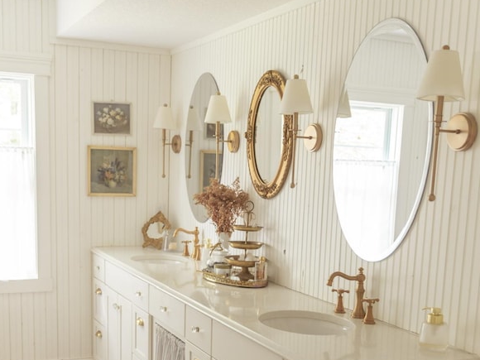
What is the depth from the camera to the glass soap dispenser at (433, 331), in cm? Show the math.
Edge pixels: (433, 306), (433, 350)
True span across the line of sight ~ 13.7 cm
Span in the image = 350 - 306 = 44 px
Focal length ~ 670 px
Depth = focal length * true span / span in the image = 670 * 13.7 / 44 = 208.6 cm
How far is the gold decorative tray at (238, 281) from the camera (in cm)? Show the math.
Edge pixels: (202, 275), (266, 286)
True span across the line of sight ~ 31.3 cm
Span in the image = sqrt((266 - 202)**2 + (286 - 275)**2) = 65 px
Depth = focal length * true span / span in the image = 670 * 31.3 / 65 = 322.6 cm
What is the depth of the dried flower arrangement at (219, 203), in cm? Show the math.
Edge pixels: (202, 190), (232, 231)
True span across the line of sight ~ 26.7 cm
Span in the image = sqrt((232 - 202)**2 + (231 - 190)**2) = 51 px
Depth = focal length * true span / span in the image = 670 * 26.7 / 51 = 350.8 cm
